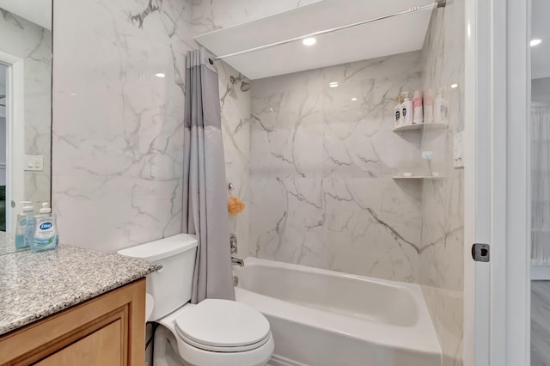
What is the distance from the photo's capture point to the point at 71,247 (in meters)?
0.94

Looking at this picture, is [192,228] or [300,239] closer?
[192,228]

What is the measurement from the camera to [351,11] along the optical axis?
4.33 ft

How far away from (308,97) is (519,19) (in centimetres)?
156

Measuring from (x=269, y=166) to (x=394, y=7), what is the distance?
1477 millimetres

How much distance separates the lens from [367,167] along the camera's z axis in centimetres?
199

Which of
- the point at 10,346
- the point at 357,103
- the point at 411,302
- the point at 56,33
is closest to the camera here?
the point at 10,346

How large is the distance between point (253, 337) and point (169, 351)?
2.07 ft

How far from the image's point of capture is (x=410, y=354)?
112 cm

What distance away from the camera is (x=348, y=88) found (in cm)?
203

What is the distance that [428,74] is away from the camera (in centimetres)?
153

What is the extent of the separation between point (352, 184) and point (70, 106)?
1.86m

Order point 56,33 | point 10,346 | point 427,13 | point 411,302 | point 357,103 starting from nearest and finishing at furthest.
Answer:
point 10,346, point 56,33, point 427,13, point 411,302, point 357,103

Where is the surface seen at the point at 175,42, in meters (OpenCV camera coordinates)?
(-0.66, -0.93, 1.60)

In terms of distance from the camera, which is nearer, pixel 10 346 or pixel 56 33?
pixel 10 346

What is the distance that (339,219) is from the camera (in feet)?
6.81

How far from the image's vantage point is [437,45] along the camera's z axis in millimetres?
1275

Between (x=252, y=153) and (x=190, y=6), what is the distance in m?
1.24

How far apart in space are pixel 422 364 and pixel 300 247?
120cm

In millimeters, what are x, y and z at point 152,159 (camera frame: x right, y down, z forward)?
(-741, -143, 1465)

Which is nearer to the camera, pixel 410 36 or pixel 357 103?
pixel 410 36

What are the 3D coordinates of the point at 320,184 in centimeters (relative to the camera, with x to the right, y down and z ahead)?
(41, 1, 214)

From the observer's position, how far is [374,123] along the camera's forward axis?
6.40ft
